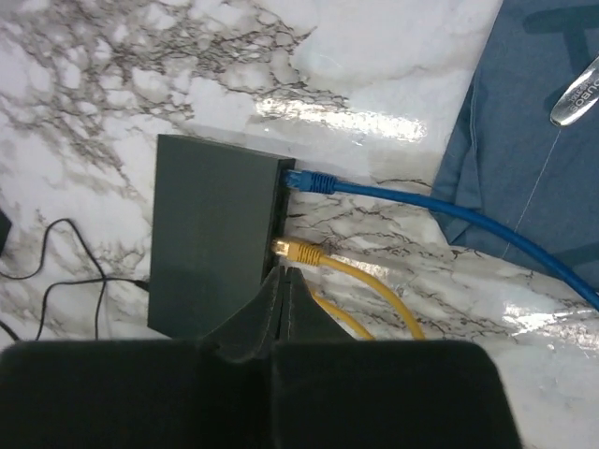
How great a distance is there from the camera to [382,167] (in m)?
0.227

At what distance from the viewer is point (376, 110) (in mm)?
222

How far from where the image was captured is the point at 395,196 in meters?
0.215

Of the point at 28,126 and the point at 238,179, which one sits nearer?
the point at 238,179

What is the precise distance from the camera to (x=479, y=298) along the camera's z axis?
0.715 feet

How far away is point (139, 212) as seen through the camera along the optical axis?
316 mm

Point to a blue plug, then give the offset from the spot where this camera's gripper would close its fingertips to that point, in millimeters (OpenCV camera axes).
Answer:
(309,181), offset (11, -48, 80)

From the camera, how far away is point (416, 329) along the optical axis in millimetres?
227

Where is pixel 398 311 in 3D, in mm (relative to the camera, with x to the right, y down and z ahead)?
(60, 53, 230)

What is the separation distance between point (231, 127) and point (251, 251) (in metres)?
0.091

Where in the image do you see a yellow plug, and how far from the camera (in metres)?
(298, 250), 0.239 metres

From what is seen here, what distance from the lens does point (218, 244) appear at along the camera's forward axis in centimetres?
25.6

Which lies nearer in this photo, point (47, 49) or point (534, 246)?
point (534, 246)

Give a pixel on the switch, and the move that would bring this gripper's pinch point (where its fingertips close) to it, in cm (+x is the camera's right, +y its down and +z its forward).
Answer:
(217, 238), offset (-5.3, -1.1, 10.7)

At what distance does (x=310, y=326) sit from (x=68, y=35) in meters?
0.356

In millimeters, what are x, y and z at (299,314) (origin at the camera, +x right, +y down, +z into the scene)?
(-1, 23, 94)

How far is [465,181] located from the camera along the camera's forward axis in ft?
0.651

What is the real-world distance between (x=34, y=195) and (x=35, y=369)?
42.3 cm

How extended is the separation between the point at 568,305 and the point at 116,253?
0.347 metres

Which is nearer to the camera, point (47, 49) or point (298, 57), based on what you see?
point (298, 57)
